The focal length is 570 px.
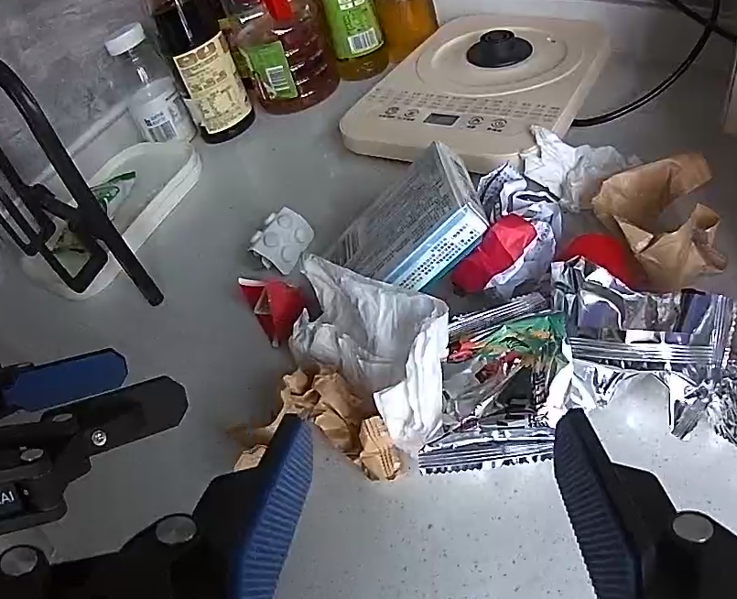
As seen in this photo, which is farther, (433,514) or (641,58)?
(641,58)

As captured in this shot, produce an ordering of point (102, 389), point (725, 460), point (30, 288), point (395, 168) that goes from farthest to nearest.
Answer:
point (30, 288) > point (395, 168) > point (102, 389) > point (725, 460)

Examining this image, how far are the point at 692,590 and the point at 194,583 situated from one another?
2.75 inches

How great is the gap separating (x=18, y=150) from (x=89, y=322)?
206 millimetres

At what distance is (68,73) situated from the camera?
46.5cm

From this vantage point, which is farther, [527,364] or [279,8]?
[279,8]

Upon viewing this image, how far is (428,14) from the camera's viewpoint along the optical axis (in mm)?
495

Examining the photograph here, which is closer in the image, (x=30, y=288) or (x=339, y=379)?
(x=339, y=379)

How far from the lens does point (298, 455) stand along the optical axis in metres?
0.111

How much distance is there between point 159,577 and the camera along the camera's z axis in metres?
0.068

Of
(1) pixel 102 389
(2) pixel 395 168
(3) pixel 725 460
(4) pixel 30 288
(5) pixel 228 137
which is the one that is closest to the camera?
(3) pixel 725 460

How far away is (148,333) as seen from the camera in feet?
1.210

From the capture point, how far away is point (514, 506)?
229 mm

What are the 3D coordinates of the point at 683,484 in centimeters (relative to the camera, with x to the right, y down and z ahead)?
(13.5, 8.3, 20.8)

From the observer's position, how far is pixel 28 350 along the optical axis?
1.303ft

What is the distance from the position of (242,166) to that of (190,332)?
0.183 meters

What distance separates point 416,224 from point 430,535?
145mm

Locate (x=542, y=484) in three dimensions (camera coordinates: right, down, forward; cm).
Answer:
(7.5, 8.3, 23.2)

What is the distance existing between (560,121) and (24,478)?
14.27 inches

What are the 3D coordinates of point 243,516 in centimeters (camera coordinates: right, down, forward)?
(-2.1, 3.5, 8.5)

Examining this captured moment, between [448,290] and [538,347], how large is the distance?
83 mm

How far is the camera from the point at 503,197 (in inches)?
10.25

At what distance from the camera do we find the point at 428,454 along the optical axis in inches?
9.04
